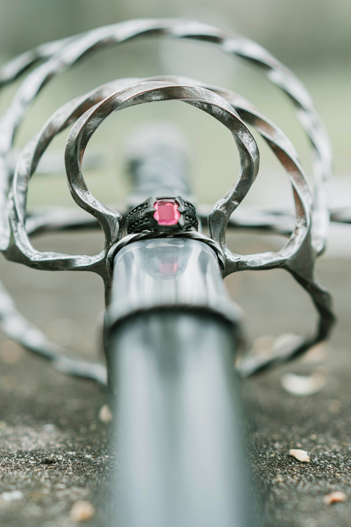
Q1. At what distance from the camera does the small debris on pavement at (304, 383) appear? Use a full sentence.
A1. From where the picture was taken, the small debris on pavement at (304, 383) is about 0.341 metres away.

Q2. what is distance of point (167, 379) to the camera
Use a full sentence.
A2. Point (167, 379) sits 0.189 metres from the camera.

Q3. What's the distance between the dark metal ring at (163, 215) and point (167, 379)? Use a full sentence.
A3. From the dark metal ring at (163, 215) to point (167, 379) it is 0.055 metres.

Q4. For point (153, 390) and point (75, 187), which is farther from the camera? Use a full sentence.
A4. Of point (153, 390) and point (75, 187), the one farther from the camera is point (75, 187).

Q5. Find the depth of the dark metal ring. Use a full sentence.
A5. From the lens, the dark metal ring is about 0.222 metres away.

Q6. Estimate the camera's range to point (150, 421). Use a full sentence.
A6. The distance from the camera to point (150, 421) comes out to 0.187 metres.

